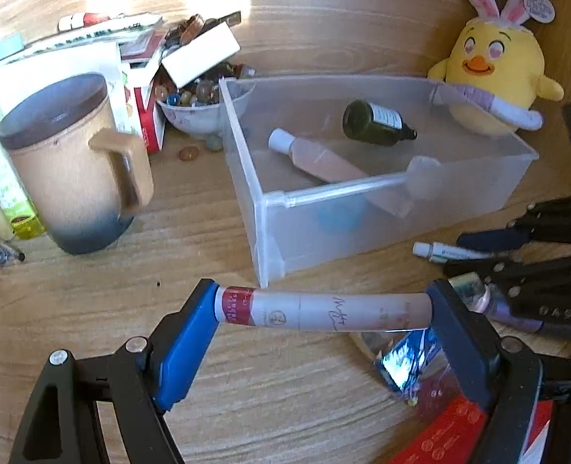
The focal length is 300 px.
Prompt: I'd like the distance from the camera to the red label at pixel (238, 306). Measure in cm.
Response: Its depth is about 10.9 cm.

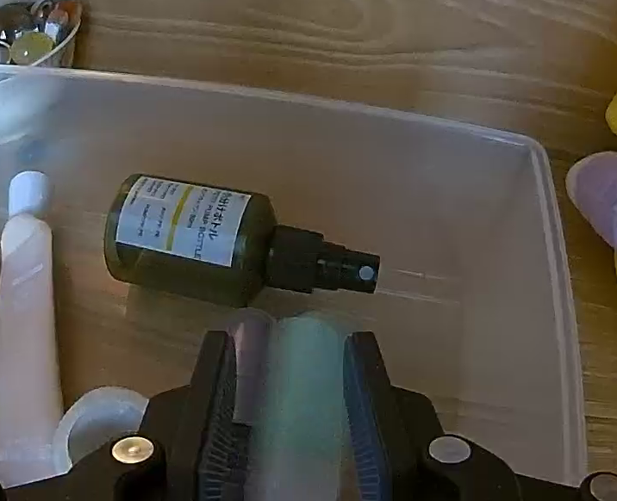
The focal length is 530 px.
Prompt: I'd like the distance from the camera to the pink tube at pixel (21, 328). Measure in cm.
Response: Its depth is about 16.9 cm.

